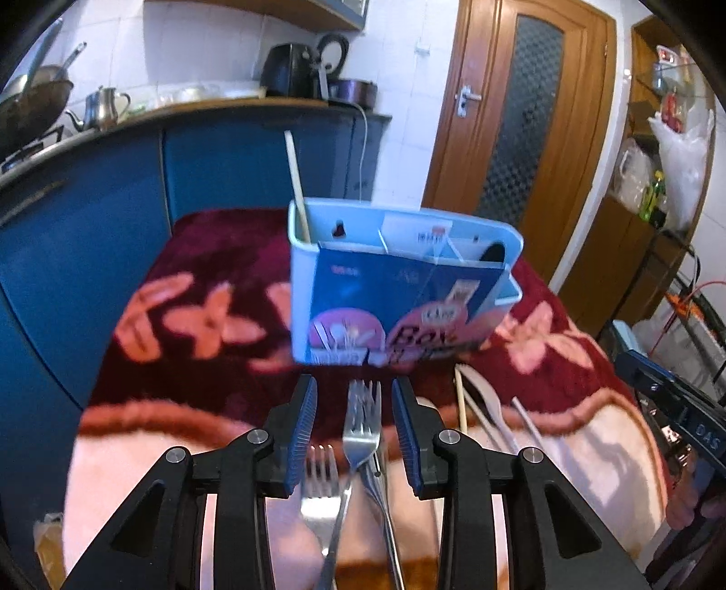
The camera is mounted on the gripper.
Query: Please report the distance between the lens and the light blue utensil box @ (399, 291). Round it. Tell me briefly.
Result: Close to 7 inches.
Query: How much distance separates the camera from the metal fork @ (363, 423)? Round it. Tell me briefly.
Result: 7 inches from the camera.
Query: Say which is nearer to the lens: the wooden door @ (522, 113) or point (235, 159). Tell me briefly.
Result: I'd say point (235, 159).
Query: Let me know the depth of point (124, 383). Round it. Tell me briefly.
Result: 7 inches or so.
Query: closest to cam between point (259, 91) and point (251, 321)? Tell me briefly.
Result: I'd say point (251, 321).
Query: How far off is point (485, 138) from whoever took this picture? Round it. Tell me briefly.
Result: Its depth is about 43 inches.
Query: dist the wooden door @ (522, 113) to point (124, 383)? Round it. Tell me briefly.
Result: The distance is about 64 inches.
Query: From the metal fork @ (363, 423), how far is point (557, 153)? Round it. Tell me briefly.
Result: About 61 inches apart.
